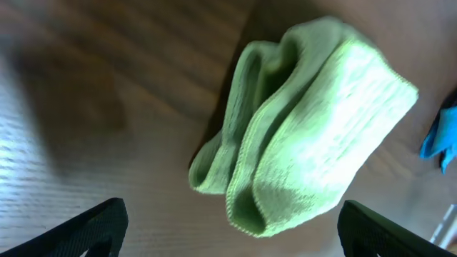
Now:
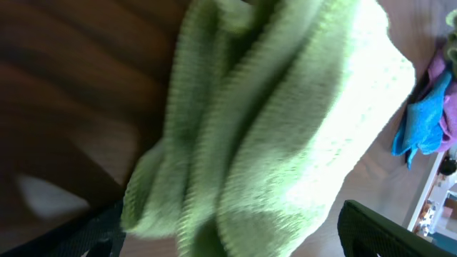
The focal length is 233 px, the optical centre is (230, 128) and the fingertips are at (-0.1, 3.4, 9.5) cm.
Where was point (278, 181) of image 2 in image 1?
[296, 168]
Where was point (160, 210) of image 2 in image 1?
[214, 178]
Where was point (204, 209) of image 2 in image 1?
[244, 180]
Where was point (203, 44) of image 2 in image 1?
[249, 78]
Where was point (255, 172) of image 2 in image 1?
[279, 159]
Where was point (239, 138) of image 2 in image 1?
[270, 135]
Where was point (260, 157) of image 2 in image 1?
[283, 149]
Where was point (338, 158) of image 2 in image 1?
[347, 154]
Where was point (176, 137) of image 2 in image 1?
[229, 132]
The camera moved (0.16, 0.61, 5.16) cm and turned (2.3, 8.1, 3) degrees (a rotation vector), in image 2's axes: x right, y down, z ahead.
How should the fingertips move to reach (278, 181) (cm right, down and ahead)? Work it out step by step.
Match in image 1: (296, 168)
Lens distortion: small
Corrected for the turn = (296, 168) rotated by (-2.3, -8.1, -3) degrees = (264, 174)
Shift in x = 264 - 278 = -14 px
Pixels from centre = 264 - 230 = 34 px
Depth = (focal length × move right - pixels from centre × move ahead) / shift = (233 × 0.16 - 34 × 5.16) / (-14) = (37.28 - 175.44) / (-14) = -138.16 / (-14) = 9.9 cm
Right of the camera = (x - centre x) × depth / focal length = (278 - 230) × 9.9 / 233 = 2.0 cm
Down from the camera = (y - centre y) × depth / focal length = (181 - 128) × 9.9 / 233 = 2.3 cm
Offset = (right, down, depth) - fingertips = (2.0, 2.3, 9.9) - (-0.1, 3.4, 9.5) = (2.1, -1.1, 0.4) cm
Is that point where the fingertips would close? maybe
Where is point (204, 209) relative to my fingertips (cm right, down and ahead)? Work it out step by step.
Match in image 1: (244, 180)
Lens distortion: small
Corrected for the turn = (244, 180) rotated by (-2.3, -8.1, -3) degrees = (214, 190)
Shift in y = 190 - 209 = -19 px
Pixels from centre = 190 - 128 = 62 px
Depth = (focal length × move down - pixels from centre × move ahead) / shift = (233 × 0.61 - 62 × 5.16) / (-19) = (142.13 - 319.92) / (-19) = -177.79 / (-19) = 9.4 cm
Right of the camera = (x - centre x) × depth / focal length = (204 - 230) × 9.4 / 233 = -1.0 cm
Down from the camera = (y - centre y) × depth / focal length = (209 - 128) × 9.4 / 233 = 3.3 cm
Offset = (right, down, depth) - fingertips = (-1.0, 3.3, 9.4) - (-0.1, 3.4, 9.5) = (-0.9, -0.1, -0.1) cm
Is that point where the fingertips would close? yes
